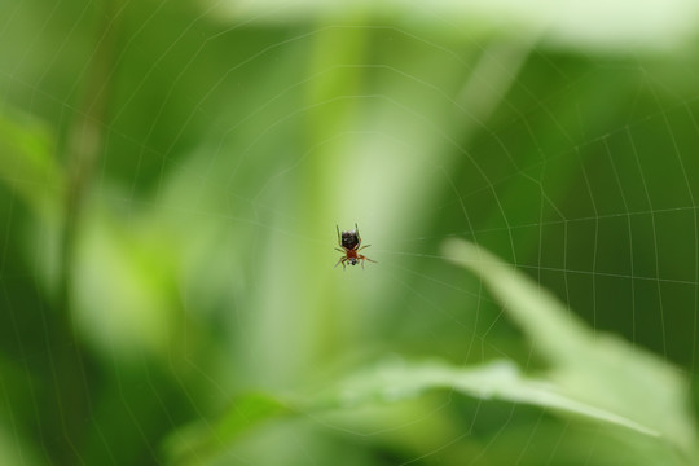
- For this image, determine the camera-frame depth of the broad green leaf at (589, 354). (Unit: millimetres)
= 216
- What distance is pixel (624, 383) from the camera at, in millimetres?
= 207
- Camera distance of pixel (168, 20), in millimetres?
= 311
